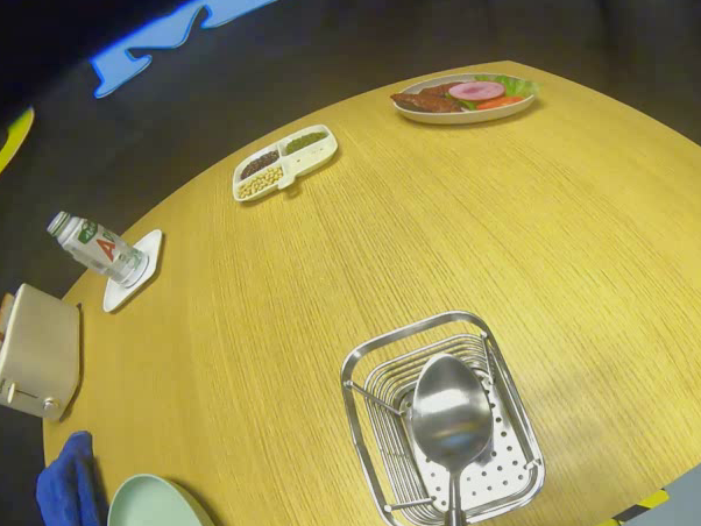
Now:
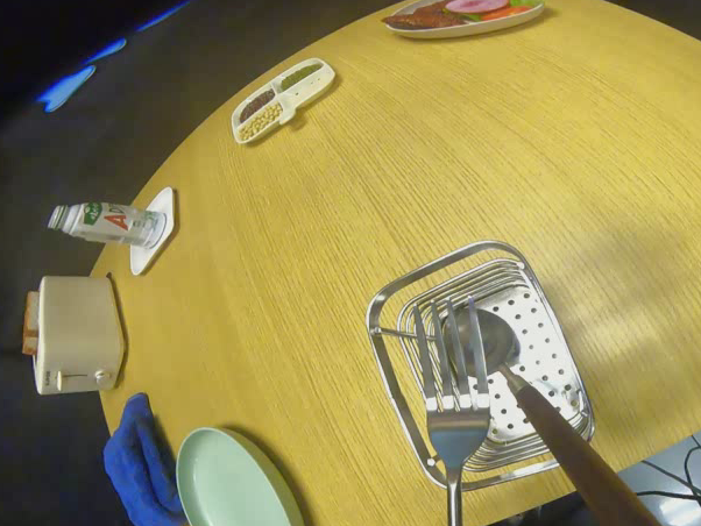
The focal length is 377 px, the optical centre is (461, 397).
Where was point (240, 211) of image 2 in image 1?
[221, 268]
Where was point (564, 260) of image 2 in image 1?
[516, 348]
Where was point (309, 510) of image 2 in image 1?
out of view
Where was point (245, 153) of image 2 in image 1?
[238, 211]
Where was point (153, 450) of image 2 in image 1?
[88, 489]
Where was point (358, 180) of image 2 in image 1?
[337, 258]
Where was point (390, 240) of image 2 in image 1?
[360, 318]
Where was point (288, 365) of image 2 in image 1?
[242, 426]
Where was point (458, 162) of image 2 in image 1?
[430, 253]
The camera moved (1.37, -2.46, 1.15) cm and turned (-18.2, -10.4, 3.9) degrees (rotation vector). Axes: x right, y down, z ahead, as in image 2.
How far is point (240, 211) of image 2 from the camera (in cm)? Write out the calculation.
Same point in image 1: (221, 268)
Lens distortion: too large to triangulate
Depth ≈ 31.5 cm
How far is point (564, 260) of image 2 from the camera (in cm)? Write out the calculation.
Same point in image 1: (516, 348)
Lens distortion: too large to triangulate
Depth ≈ 22.3 cm
